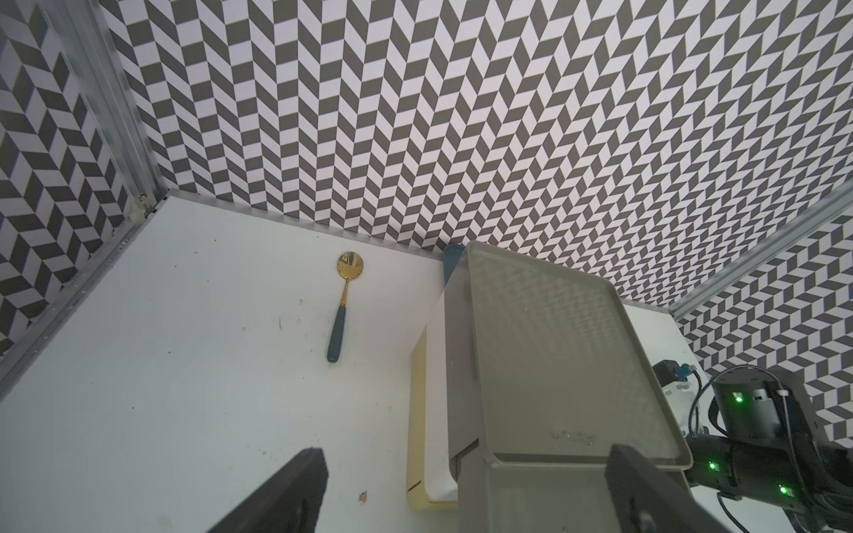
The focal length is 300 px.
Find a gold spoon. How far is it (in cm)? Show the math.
Position in the image: (351, 265)
Edges: (340, 353), (351, 252)
Apparent size = √((351 − 340)² + (353 − 252)²) = 102 px
Actual size ≈ 16.5 cm
Distance from the camera = focal length × actual size / apparent size = 300 × 16.5 / 102 = 48.5 cm
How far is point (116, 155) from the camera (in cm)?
40.3
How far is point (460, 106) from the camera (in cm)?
43.4
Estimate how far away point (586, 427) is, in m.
0.245
